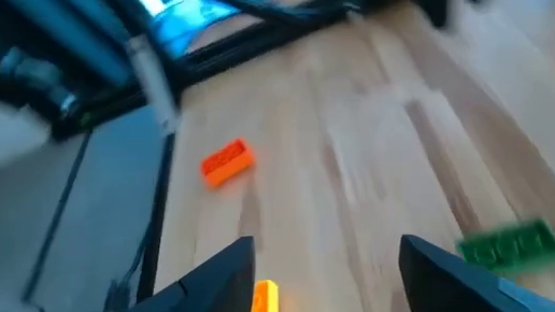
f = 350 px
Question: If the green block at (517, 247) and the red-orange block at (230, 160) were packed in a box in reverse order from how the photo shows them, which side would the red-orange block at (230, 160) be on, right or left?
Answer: right

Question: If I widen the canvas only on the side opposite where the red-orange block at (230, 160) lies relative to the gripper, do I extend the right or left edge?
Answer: right

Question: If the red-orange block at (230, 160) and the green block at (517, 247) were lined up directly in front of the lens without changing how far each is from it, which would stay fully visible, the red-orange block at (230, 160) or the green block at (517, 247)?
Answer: the green block

